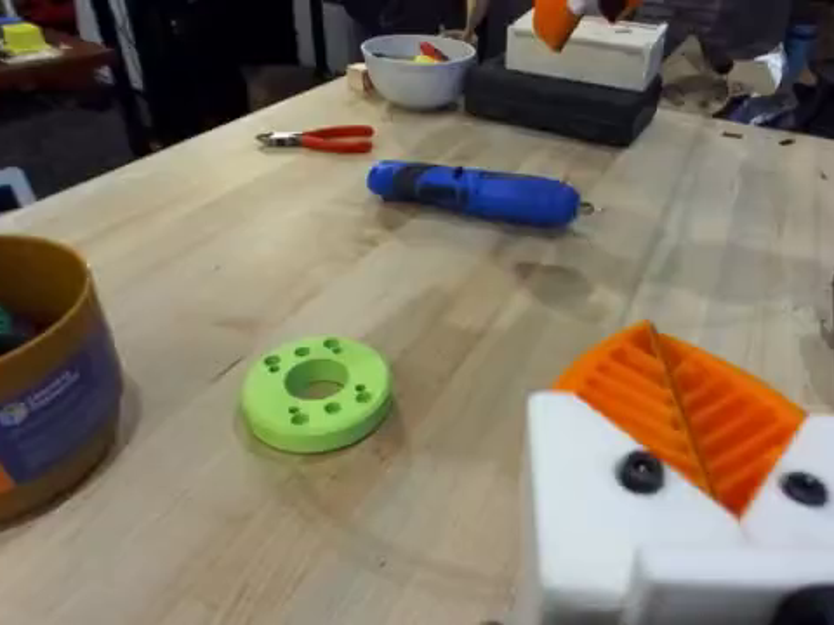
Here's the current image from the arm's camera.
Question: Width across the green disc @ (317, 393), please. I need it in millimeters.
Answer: From the image, the width of the green disc @ (317, 393) is estimated at 86 mm.

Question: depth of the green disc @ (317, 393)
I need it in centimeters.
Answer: Seen from the camera, the green disc @ (317, 393) lies at a depth of 39.9 cm.

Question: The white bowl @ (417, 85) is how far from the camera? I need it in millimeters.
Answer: Along the camera's viewing axis, the white bowl @ (417, 85) is 813 mm out.

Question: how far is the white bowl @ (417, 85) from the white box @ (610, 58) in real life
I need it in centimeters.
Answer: The distance of the white box @ (610, 58) from the white bowl @ (417, 85) is about 24.5 cm.

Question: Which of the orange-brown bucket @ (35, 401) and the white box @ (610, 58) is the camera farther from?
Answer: Measured from the camera, the farther of the orange-brown bucket @ (35, 401) and the white box @ (610, 58) is the white box.

